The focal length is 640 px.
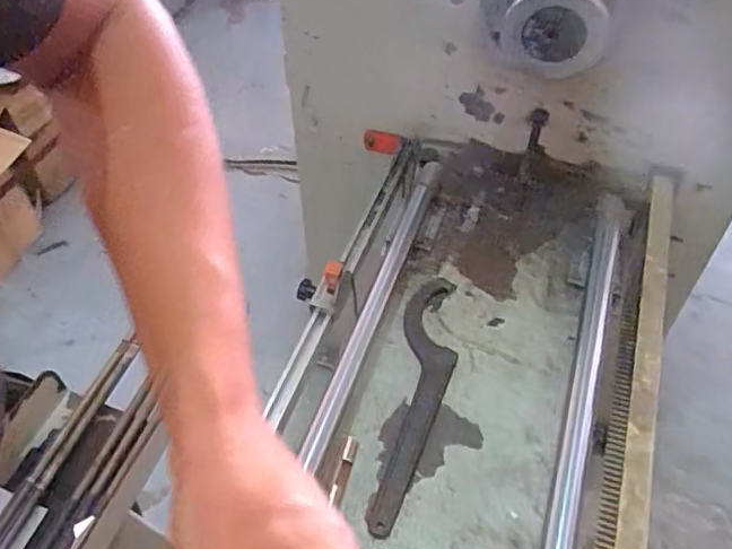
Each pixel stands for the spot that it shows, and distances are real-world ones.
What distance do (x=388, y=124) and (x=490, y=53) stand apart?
22.2 cm

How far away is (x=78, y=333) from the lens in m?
1.774

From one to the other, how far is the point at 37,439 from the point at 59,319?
130.7cm

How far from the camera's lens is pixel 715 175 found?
0.909m

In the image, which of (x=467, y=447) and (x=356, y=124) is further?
(x=356, y=124)

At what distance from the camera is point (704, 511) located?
1.318 metres

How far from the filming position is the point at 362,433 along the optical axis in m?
0.719

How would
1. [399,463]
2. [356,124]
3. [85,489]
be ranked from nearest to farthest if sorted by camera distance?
1. [85,489]
2. [399,463]
3. [356,124]

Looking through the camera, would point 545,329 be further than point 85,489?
Yes

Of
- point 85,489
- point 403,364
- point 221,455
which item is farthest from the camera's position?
point 403,364

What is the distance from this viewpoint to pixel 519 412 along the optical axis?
0.714 meters

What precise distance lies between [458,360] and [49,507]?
457 millimetres

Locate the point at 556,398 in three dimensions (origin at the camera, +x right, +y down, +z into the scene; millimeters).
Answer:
(199, 132, 728)

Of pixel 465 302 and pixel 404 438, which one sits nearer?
pixel 404 438

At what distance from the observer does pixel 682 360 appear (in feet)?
4.914

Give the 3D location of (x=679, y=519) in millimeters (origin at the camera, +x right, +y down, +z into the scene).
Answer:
(579, 459, 1321)

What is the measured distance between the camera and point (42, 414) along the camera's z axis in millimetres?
599

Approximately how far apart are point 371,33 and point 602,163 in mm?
376

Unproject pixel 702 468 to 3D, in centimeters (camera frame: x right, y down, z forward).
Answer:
(64.0, 37.4, 136.6)

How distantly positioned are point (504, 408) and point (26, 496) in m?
0.486

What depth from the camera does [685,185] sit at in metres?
0.925

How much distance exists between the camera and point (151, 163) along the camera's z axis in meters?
0.316

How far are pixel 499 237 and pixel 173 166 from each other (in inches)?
24.54
